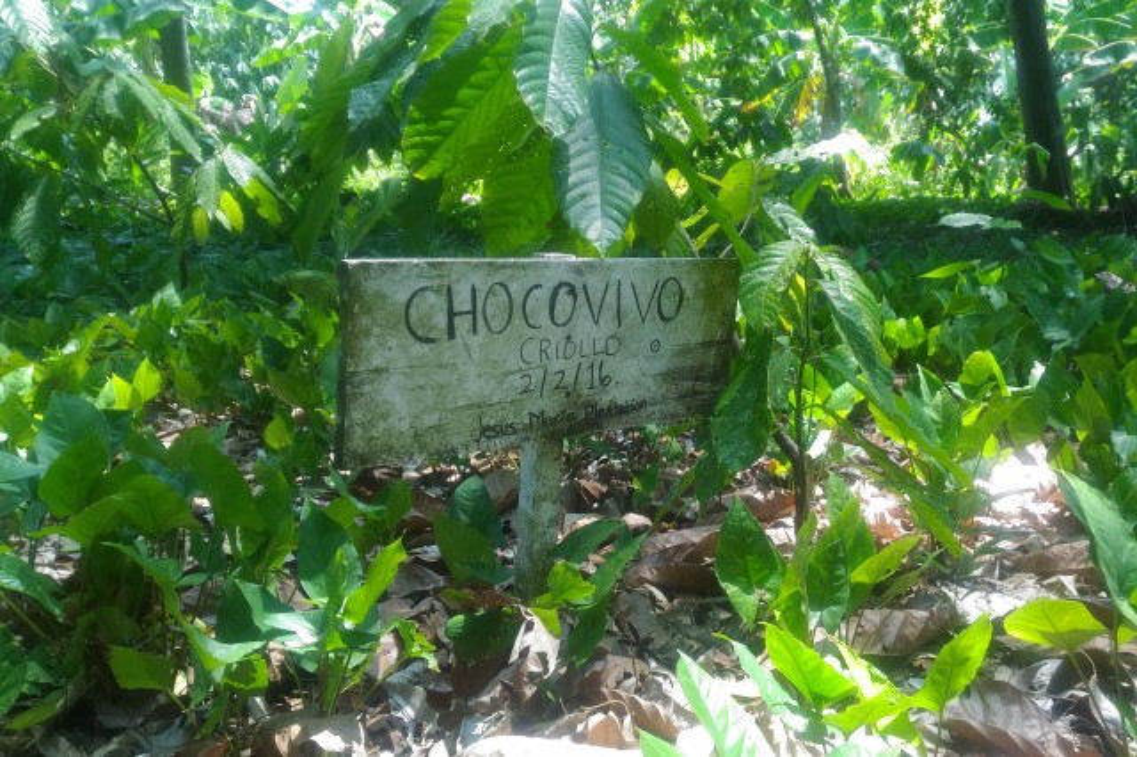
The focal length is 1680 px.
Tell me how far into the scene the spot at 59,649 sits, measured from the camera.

Approximately 186.0 centimeters.

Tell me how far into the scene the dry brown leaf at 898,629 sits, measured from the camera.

Approximately 194.7 centimeters.

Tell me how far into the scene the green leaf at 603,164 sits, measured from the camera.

Approximately 178.0 centimeters.

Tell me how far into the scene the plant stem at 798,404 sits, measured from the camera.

Approximately 204.6 centimeters.

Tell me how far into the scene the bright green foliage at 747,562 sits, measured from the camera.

Approximately 190.4 centimeters.

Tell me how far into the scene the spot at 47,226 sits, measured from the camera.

Approximately 301.3 centimeters.

